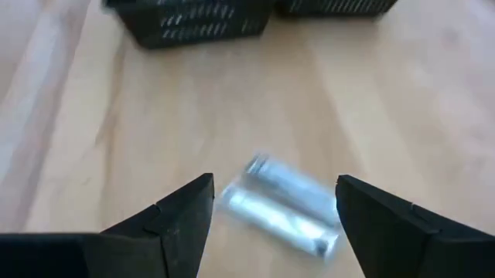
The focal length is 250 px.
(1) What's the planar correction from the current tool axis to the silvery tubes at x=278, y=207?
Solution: right: 0.9 centimeters, down: 4.8 centimeters
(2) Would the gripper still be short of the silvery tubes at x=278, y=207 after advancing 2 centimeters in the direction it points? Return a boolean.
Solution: true
